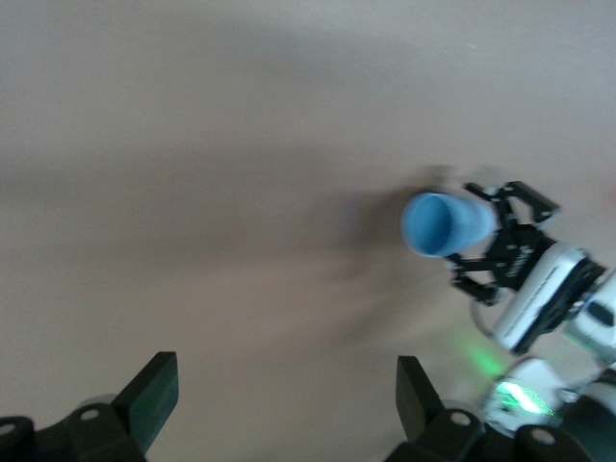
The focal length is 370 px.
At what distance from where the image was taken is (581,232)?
2.350ft

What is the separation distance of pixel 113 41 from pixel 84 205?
13.2cm

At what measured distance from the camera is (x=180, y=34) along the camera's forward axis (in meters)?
0.282

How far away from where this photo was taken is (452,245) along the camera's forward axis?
1.411 ft

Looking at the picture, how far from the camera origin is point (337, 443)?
2.319 ft

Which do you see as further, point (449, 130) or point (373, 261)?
point (373, 261)

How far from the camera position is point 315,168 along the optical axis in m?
0.391

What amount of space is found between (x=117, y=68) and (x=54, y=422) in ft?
1.253

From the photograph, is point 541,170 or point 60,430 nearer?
point 60,430

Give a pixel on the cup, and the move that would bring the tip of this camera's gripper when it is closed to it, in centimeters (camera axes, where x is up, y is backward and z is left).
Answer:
(441,223), offset (7.6, -28.9, -16.9)

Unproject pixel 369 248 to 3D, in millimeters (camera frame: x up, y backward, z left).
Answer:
(-18, -484, -75)

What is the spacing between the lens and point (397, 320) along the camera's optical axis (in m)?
0.590

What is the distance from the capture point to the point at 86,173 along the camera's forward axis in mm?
301

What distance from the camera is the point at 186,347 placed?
0.436 metres

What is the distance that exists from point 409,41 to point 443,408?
354 millimetres

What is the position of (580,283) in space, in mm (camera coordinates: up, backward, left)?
(-48, -368, -269)

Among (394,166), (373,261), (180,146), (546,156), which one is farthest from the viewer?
(546,156)

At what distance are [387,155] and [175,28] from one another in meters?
0.246
